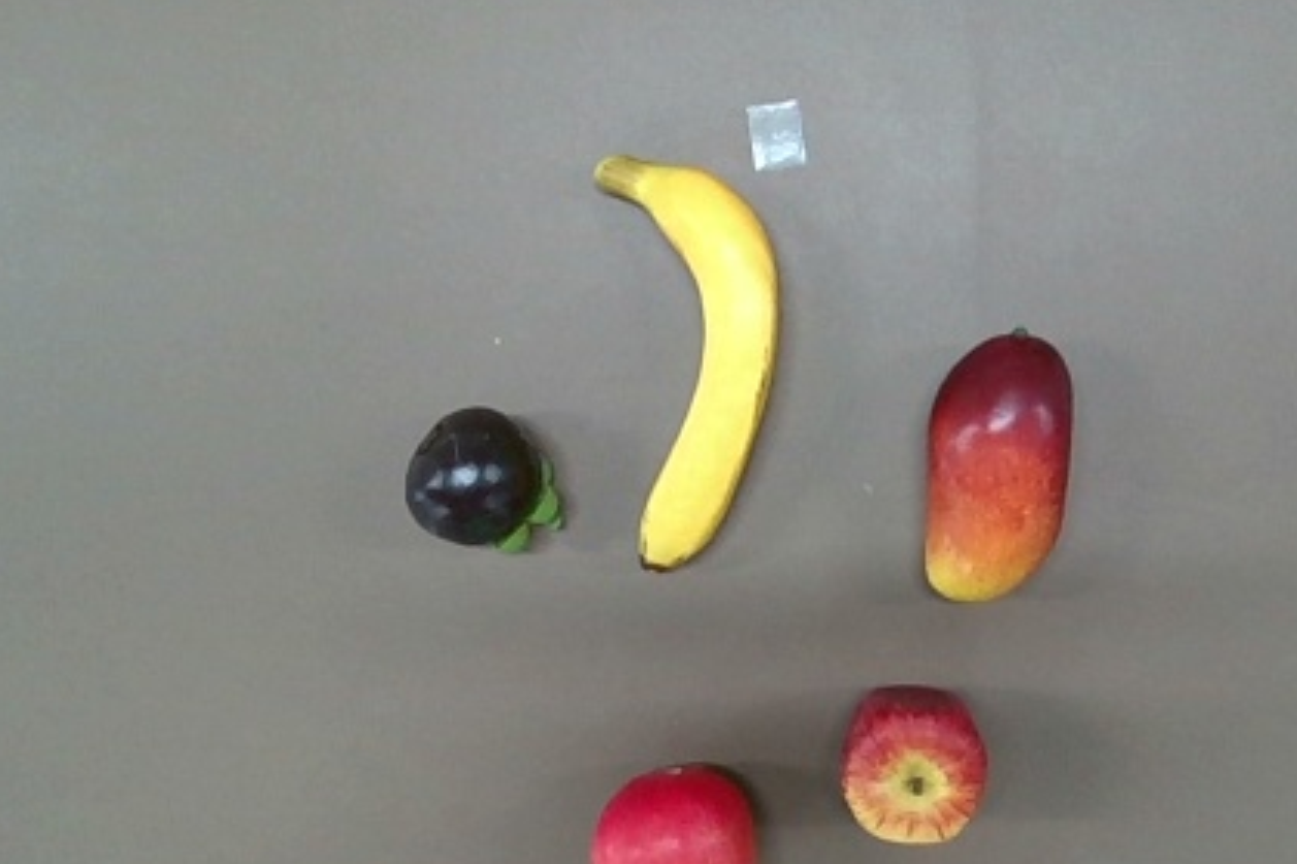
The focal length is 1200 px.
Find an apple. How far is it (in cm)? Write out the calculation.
Position in the image: (914, 760)
Endpoints: (914, 685), (914, 843)
Size in the image = 843 − 685 = 158 px
True size ≈ 7.0 cm
Distance from the camera = focal length × true size / size in the image = 1200 × 7.0 / 158 = 53.2 cm
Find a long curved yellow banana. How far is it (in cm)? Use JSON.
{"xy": [694, 205], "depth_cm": 53.3}
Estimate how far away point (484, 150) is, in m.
0.558
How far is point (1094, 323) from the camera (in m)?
0.555
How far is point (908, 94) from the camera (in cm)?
54.6
